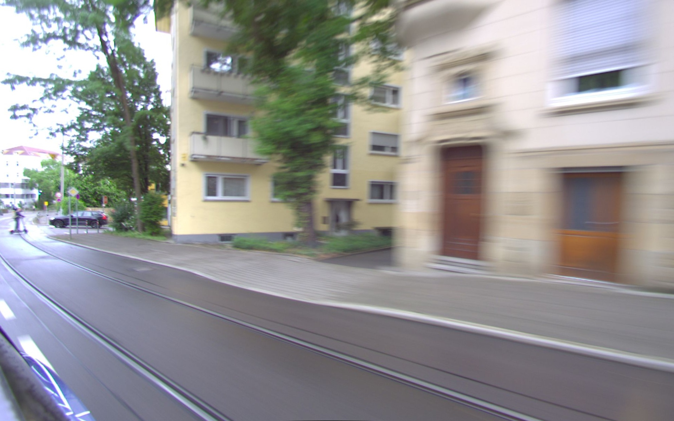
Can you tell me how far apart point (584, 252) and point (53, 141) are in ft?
85.9

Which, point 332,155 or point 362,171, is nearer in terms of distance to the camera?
point 332,155

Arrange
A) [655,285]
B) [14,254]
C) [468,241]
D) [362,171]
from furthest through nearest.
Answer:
[362,171]
[14,254]
[468,241]
[655,285]

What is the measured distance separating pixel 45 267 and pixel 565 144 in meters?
14.5

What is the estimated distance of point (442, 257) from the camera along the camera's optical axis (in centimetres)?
850

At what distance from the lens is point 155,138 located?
32.0 m

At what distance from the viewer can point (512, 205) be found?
7.04 metres

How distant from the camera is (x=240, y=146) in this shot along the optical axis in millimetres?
16560

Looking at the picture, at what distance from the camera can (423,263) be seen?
27.4 feet

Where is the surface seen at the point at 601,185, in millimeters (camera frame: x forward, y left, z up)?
(6428, -4955, 425)

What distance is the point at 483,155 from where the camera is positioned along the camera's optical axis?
7.84 m

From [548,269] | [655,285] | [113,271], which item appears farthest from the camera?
[113,271]

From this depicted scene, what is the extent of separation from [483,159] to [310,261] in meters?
5.66

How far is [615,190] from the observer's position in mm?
6242

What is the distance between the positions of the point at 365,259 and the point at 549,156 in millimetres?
6368

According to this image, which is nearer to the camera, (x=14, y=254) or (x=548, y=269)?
(x=548, y=269)

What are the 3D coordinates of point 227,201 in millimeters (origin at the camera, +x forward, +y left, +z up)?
(17759, 5306, 361)

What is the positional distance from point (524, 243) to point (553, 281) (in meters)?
0.87

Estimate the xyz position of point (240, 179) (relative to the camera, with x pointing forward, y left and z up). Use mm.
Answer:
(18031, 4715, 1477)

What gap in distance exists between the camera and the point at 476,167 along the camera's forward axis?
26.1 ft

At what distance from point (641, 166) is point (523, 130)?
6.39 feet

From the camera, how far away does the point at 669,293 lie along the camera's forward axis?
18.2 feet

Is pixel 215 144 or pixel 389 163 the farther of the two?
pixel 389 163
